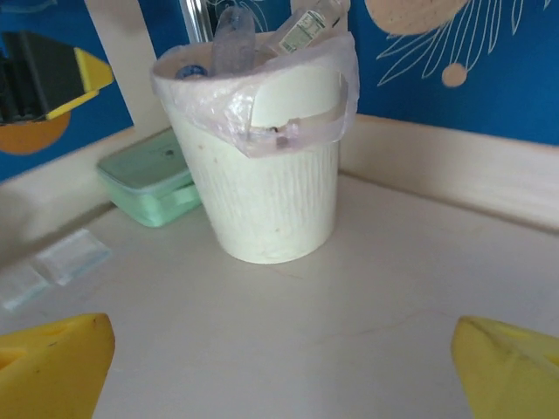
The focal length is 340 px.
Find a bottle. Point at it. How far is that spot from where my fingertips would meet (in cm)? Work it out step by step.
Where the fingertips would meet: pixel (282, 332), depth ~ 9.4 cm
Bottle: pixel (233, 50), depth ~ 42.7 cm
Ahead = object depth - fingertip depth = 42.7 - 9.4 = 33.3 cm
Right of the fingertips ~ -5.6 cm
Down from the fingertips ~ -23.3 cm
Straight-line distance = sqrt(ahead**2 + right**2 + down**2) = sqrt(33.3**2 + (-5.6)**2 + (-23.3)**2) = 41.0 cm
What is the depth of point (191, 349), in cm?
44.4
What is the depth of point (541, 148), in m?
0.497
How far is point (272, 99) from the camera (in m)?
0.377
